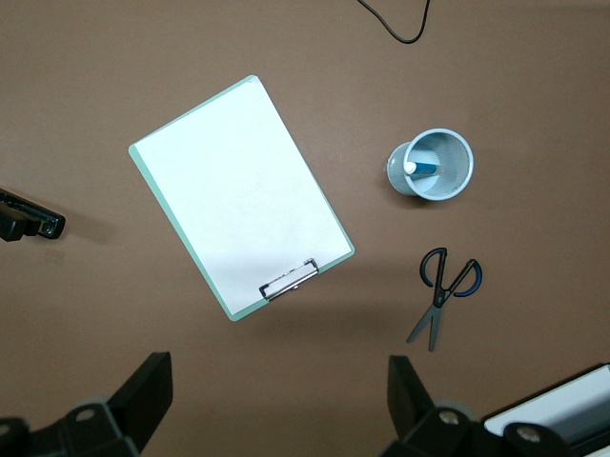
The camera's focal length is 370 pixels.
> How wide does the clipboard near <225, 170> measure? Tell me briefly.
Best guess: 8.6 inches.
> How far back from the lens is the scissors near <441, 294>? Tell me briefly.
Depth: 22.4 inches.
